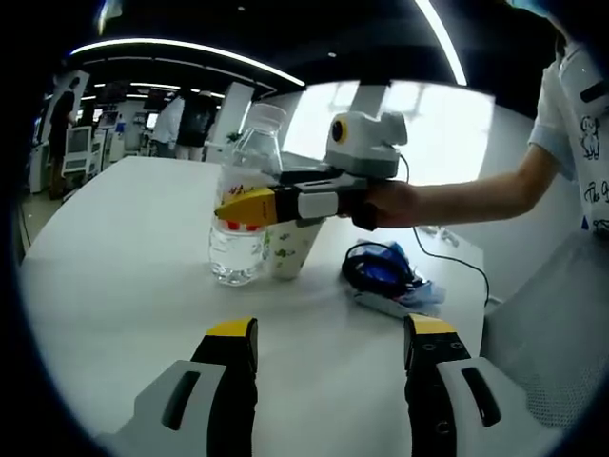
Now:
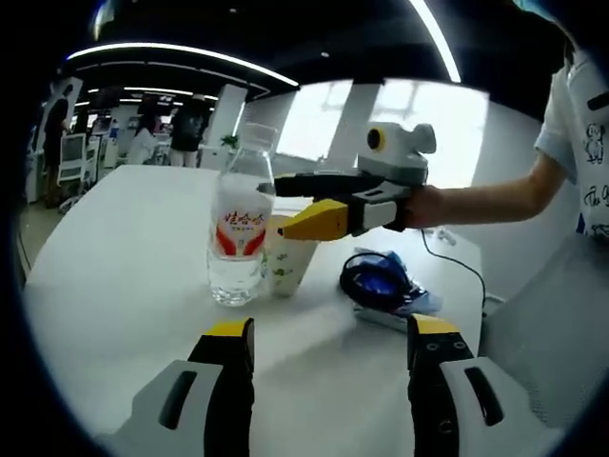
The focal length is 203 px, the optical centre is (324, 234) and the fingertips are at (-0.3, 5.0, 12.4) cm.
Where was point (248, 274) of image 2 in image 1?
[250, 252]
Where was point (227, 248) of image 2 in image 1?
[231, 222]
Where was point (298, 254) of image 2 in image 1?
[301, 235]
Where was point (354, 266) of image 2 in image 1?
[356, 255]
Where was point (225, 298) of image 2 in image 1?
[226, 277]
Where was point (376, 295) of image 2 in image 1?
[378, 282]
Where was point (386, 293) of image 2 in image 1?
[388, 281]
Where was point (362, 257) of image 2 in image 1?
[364, 247]
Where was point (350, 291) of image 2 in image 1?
[352, 279]
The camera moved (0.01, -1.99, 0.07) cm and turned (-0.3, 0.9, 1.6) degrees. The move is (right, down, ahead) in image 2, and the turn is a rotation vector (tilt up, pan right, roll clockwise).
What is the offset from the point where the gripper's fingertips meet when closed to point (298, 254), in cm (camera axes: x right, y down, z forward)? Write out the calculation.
Same point in image 1: (301, 235)
Lens distortion: small
Without the rotation = (301, 235) rotated by (0.3, -0.9, -1.6) degrees = (298, 235)
Parallax in y = 235 - 254 = -19 px
Pixels from centre = 235 - 234 = 1 px
Depth = (focal length * move down - pixels from centre * move ahead) / parallax = (203 * (-1.99) - 1 * 0.07) / (-19) = (-403.97 - 0.07) / (-19) = -404.04 / (-19) = 21.3 cm
Right of the camera = (x - centre x) * depth / focal length = (298 - 324) * 21.3 / 203 = -2.7 cm
Down from the camera = (y - centre y) * depth / focal length = (254 - 234) * 21.3 / 203 = 2.1 cm
From the fingertips = (right, down, depth) - fingertips = (-2.7, 2.1, 21.3) - (-0.3, 5.0, 12.4) = (-2.4, -2.9, 8.9) cm
If I closed now, would that point be between the fingertips? no
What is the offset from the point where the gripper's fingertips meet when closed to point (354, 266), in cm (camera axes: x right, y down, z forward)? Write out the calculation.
Same point in image 1: (356, 255)
Lens distortion: small
Without the rotation = (356, 255) rotated by (0.3, -0.9, -1.6) degrees = (353, 253)
Parallax in y = 253 - 266 = -13 px
Pixels from centre = 253 - 234 = 19 px
Depth = (focal length * move down - pixels from centre * move ahead) / parallax = (203 * (-1.99) - 19 * 0.07) / (-13) = (-403.97 - 1.33) / (-13) = -405.3 / (-13) = 31.2 cm
Right of the camera = (x - centre x) * depth / focal length = (354 - 324) * 31.2 / 203 = 4.6 cm
Down from the camera = (y - centre y) * depth / focal length = (266 - 234) * 31.2 / 203 = 4.9 cm
From the fingertips = (right, down, depth) - fingertips = (4.6, 4.9, 31.2) - (-0.3, 5.0, 12.4) = (4.9, -0.1, 18.8) cm
If I closed now, would that point be between the fingertips? no
